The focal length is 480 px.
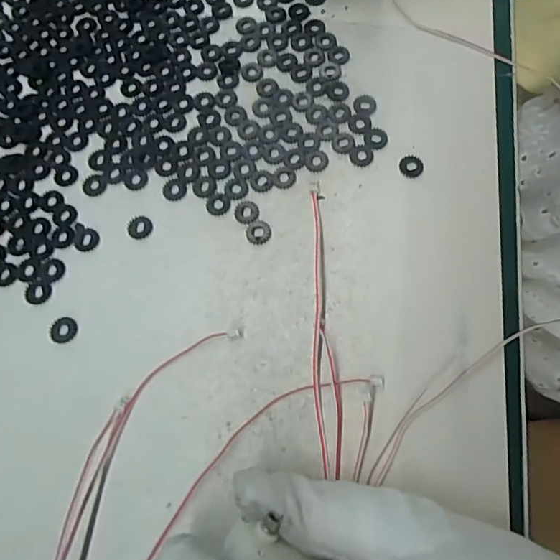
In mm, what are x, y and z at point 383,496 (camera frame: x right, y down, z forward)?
(36, 71, 166)

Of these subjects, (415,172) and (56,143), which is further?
(56,143)

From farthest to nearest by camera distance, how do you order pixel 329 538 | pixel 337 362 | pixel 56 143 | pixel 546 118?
pixel 546 118, pixel 56 143, pixel 337 362, pixel 329 538

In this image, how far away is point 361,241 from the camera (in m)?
0.202

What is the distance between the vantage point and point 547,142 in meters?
0.272

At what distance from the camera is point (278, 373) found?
198mm

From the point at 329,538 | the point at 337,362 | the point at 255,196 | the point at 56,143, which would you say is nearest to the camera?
the point at 329,538

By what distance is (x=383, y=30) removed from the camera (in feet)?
0.736

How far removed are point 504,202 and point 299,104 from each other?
4.14 inches

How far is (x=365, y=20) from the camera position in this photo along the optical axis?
0.745 feet

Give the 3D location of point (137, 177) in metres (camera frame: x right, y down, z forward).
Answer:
(-0.064, -0.049, 0.227)

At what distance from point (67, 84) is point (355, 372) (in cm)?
19.7

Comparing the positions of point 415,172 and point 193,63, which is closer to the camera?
point 415,172

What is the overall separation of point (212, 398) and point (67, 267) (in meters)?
0.087

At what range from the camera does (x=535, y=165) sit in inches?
10.84

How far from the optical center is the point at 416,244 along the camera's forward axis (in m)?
0.198

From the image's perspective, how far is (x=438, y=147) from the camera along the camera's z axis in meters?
0.206

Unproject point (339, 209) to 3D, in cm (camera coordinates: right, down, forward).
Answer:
(2.7, -3.2, 20.7)

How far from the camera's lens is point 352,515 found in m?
0.161

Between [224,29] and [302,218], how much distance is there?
112 millimetres

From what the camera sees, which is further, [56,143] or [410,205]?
[56,143]

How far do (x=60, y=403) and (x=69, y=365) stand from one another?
1.4cm

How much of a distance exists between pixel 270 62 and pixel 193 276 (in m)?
0.112
